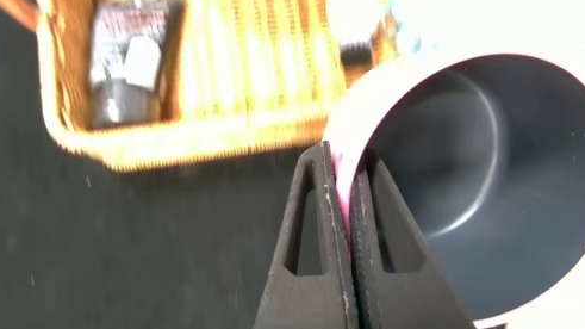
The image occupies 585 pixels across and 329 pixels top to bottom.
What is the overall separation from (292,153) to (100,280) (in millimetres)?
180

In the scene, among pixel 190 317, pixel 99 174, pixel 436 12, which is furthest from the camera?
pixel 99 174

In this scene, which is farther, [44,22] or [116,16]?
[116,16]

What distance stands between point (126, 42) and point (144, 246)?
0.158m

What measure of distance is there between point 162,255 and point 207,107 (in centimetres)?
12.4

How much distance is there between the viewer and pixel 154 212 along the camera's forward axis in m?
0.312

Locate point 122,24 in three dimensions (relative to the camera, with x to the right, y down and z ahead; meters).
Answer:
(-0.136, -0.112, 0.311)

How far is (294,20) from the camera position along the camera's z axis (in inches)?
13.33

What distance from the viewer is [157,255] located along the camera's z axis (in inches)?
11.95

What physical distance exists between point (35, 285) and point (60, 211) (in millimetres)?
58

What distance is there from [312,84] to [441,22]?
113 millimetres

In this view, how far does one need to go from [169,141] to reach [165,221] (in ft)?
0.240

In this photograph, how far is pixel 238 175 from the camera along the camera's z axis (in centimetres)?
31.9

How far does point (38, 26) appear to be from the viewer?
0.867ft

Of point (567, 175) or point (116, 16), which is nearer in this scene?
point (567, 175)

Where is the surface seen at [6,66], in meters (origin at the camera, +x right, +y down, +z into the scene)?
(-0.245, -0.084, 0.335)

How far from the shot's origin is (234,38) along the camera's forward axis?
1.096ft

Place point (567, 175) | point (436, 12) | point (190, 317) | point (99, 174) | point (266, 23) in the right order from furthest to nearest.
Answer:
point (266, 23)
point (99, 174)
point (190, 317)
point (436, 12)
point (567, 175)

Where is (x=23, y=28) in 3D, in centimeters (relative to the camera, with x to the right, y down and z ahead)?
(-23.6, -11.9, 34.3)

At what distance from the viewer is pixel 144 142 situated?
0.851ft

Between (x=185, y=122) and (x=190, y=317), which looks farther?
(x=185, y=122)

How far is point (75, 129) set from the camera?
0.855 ft

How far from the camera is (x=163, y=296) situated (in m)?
0.296
